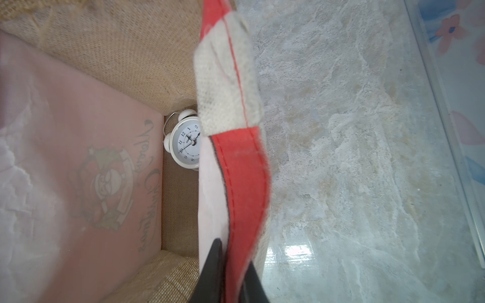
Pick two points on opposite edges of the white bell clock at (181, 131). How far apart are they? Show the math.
Actual size ~ 8.6 cm
Edge pixels: (180, 165), (183, 110)
Size in the image = sqrt((183 - 180)**2 + (165 - 110)**2) = 55 px
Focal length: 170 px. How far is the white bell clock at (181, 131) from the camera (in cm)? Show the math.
Depth = focal length * actual size / size in the image = 170 * 8.6 / 55 = 26.6 cm
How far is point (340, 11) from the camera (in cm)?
29.9
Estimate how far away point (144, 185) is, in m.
0.275
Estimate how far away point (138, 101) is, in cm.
25.8
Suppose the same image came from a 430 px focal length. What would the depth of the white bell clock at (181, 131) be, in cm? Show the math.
Depth = focal length * actual size / size in the image = 430 * 8.6 / 55 = 67.2 cm
